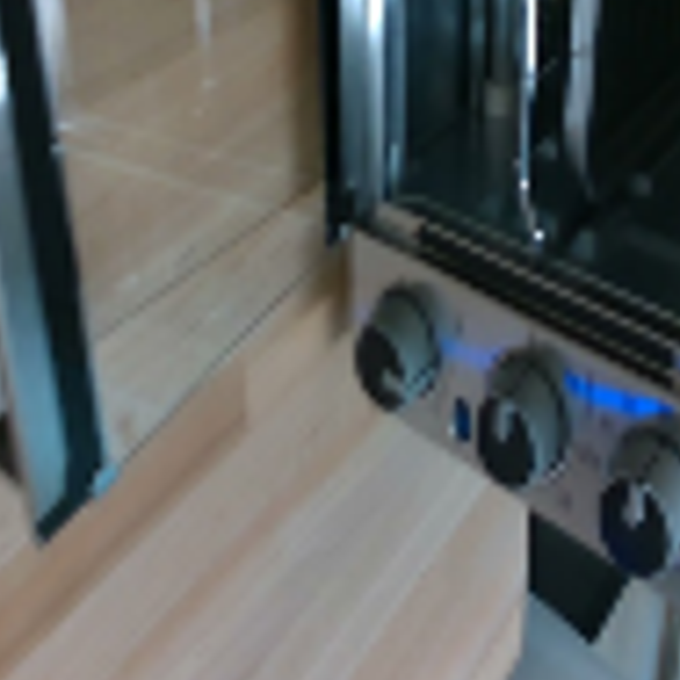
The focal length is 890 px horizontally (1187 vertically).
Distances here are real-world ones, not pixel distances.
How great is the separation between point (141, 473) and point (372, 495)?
0.19m

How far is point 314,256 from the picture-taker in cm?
43.8

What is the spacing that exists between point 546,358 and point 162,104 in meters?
0.17

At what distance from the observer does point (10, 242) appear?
273mm

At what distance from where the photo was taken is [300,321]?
1.460ft

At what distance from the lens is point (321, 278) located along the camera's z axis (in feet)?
1.47

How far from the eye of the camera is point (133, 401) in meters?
0.36

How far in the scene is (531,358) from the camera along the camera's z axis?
0.38m

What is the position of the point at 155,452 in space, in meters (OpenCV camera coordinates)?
(-0.079, 0.036, 0.387)

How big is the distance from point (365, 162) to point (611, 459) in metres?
0.15

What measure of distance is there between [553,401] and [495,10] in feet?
0.52

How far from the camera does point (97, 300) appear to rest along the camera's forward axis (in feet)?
1.10

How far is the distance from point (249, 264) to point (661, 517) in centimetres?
19.2

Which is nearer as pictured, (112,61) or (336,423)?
(112,61)

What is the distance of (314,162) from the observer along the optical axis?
0.42 m

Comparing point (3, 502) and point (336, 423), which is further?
point (336, 423)

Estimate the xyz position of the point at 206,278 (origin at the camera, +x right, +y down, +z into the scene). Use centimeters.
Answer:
(-5.7, -2.0, 38.3)

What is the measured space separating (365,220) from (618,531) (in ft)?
0.51

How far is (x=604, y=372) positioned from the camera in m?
0.36

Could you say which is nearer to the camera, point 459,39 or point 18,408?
point 18,408

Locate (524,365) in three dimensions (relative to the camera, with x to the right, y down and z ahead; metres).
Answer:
(0.080, 0.008, 0.384)
